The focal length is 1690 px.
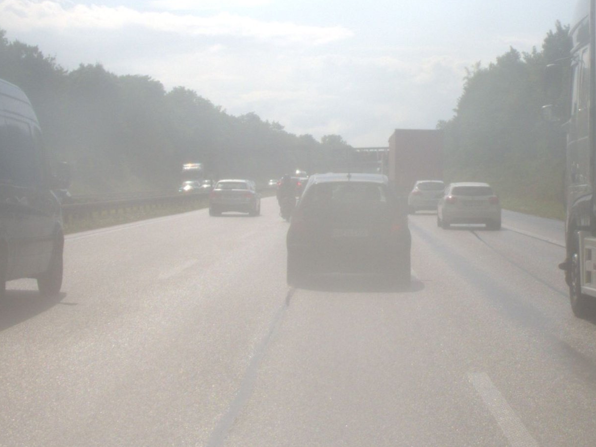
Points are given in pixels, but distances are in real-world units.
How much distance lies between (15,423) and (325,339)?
5.70m

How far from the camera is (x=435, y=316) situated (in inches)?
732

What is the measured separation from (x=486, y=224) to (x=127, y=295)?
29.5 meters

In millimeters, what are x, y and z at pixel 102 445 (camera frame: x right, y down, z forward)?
(-1133, 1279, 9886)

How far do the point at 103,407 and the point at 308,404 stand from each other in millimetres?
1392

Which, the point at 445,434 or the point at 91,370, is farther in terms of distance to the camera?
the point at 91,370

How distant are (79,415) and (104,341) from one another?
481 centimetres

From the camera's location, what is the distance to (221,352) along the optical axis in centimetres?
1475

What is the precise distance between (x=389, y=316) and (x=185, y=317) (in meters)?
2.26

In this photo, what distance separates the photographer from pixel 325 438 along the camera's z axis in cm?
1027

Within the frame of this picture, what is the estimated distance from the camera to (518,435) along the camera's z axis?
10.1 m

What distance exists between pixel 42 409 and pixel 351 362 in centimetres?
363

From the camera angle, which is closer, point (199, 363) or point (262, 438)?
point (262, 438)

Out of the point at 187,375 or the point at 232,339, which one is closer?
the point at 187,375

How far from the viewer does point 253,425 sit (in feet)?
34.6

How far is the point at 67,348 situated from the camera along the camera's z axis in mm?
15163

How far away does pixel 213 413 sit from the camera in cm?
1127

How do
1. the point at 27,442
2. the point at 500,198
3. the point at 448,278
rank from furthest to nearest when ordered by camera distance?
the point at 500,198 > the point at 448,278 > the point at 27,442

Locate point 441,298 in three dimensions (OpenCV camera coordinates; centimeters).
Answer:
(182, 95, 2136)

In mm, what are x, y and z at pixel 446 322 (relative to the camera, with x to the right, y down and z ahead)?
(1590, 1051, 18081)

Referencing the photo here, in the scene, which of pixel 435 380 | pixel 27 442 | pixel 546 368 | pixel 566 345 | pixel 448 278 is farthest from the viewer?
pixel 448 278

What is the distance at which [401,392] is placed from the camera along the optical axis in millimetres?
12084

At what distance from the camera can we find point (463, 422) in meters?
10.9
